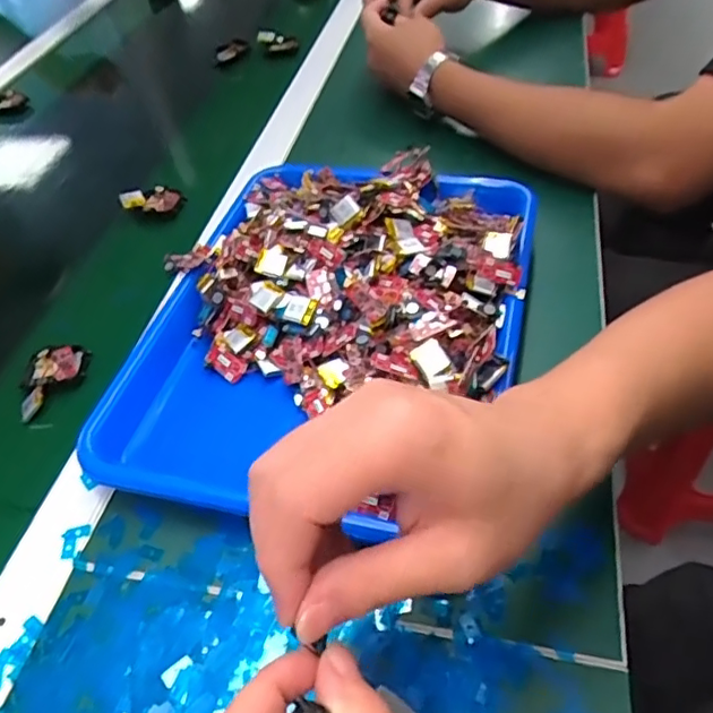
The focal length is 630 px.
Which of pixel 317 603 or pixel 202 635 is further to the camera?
pixel 202 635

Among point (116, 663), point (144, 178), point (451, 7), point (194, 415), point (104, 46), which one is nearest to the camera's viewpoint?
point (116, 663)

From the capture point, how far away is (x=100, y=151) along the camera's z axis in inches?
47.43

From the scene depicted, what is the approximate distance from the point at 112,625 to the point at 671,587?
376 mm

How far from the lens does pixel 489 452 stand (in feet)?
0.691

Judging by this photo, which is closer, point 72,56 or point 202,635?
point 202,635

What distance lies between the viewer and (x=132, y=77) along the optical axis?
1084 mm

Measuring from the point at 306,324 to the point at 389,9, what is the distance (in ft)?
1.547

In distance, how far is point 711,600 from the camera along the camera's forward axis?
0.435 m

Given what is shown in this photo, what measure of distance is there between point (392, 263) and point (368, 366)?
8.5 centimetres

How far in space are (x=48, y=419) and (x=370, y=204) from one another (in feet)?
0.931

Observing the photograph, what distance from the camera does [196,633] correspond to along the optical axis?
0.330m

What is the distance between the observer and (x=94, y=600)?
0.346 meters

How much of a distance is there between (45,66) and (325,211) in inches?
35.58

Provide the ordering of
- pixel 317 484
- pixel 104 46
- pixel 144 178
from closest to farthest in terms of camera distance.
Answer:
1. pixel 317 484
2. pixel 104 46
3. pixel 144 178

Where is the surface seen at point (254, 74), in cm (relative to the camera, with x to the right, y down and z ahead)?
(-14.2, -39.2, 87.8)

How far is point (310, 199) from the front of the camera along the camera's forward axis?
49.6 cm

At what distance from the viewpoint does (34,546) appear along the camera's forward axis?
0.377 m

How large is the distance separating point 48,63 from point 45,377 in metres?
0.873

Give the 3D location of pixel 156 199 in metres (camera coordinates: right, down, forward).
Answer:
(-0.188, -0.147, 0.593)

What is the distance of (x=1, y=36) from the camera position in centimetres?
115.0

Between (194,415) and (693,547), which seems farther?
(693,547)

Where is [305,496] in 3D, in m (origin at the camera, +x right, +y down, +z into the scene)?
(-0.016, 0.042, 0.192)
